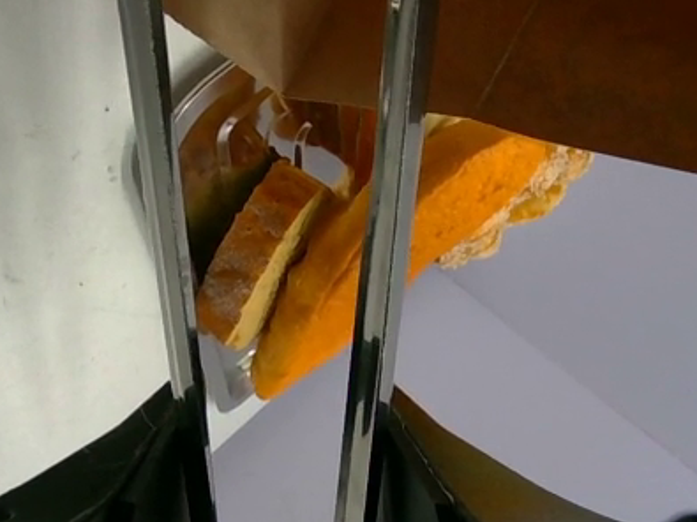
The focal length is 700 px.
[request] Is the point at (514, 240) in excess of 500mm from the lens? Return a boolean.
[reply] true
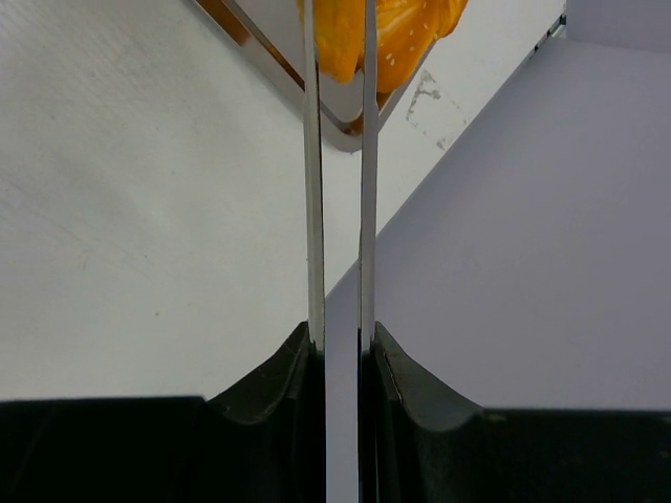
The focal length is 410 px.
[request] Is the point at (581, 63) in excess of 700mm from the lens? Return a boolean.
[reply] false
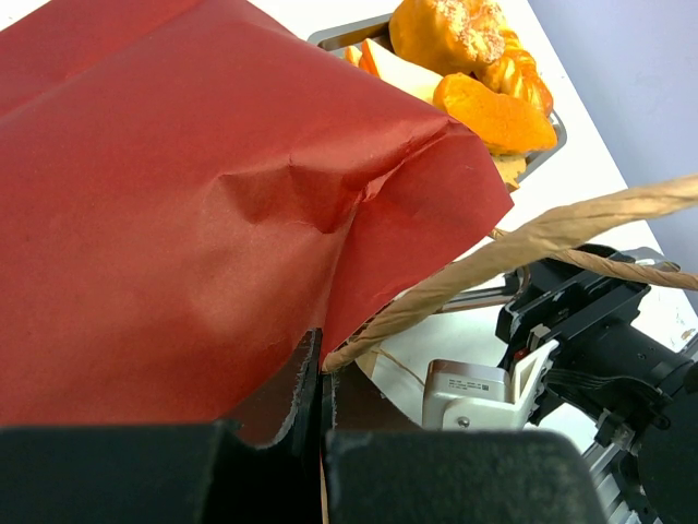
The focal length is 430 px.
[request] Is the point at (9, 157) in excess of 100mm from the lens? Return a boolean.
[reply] true
